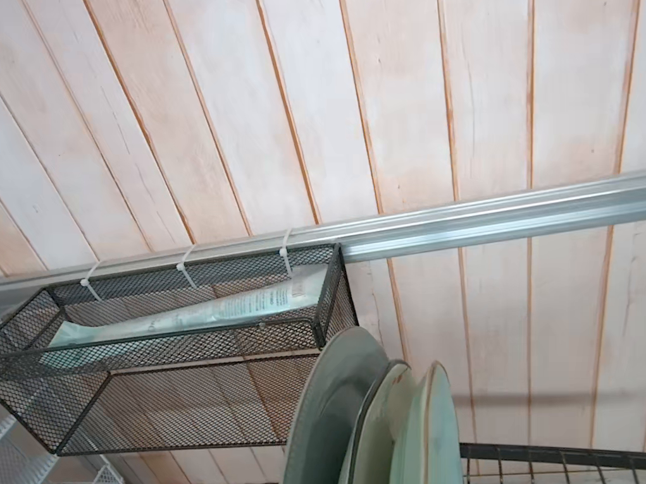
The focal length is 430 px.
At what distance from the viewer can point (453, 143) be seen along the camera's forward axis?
392mm

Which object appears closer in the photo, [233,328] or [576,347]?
[233,328]

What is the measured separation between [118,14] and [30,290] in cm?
28.9

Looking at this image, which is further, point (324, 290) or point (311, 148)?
point (311, 148)

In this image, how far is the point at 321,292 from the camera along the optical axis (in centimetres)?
32.7

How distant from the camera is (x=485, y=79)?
0.37 m

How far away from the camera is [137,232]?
48.3 cm

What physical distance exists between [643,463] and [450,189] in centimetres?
26.2

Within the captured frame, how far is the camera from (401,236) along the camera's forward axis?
0.39m

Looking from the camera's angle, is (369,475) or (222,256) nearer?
(369,475)

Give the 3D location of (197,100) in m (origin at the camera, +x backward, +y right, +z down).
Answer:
(-0.414, -0.111, -0.116)

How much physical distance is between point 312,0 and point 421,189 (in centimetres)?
17.3

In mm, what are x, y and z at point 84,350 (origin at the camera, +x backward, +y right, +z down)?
(-373, -203, 89)

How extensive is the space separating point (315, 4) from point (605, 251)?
342 mm

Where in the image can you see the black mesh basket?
[180, 391]

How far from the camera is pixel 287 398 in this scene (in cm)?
56.4

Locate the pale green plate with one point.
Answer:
(424, 469)

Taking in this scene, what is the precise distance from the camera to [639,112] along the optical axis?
0.35 m

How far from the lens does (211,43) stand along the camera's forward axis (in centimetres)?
39.2

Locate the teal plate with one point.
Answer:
[317,469]
